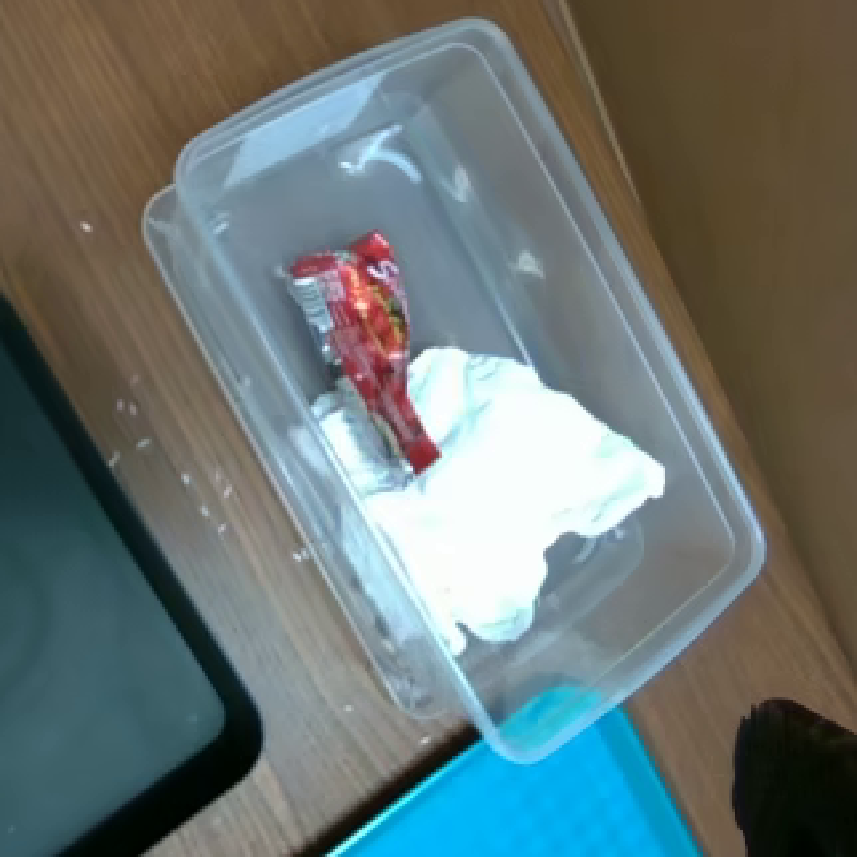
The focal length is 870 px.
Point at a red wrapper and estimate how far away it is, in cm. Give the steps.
Position in the image: (344, 283)
Edges: (335, 251), (410, 467)
Size in the image = √((410 − 335)² + (467 − 251)²) = 229 px
Physical size ≈ 12.4 cm
Depth = focal length × physical size ÷ size in the image = 870 × 12.4 ÷ 229 = 47.1 cm
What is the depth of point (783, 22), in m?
0.449
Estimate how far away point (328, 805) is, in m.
0.465
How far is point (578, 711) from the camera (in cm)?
41.6
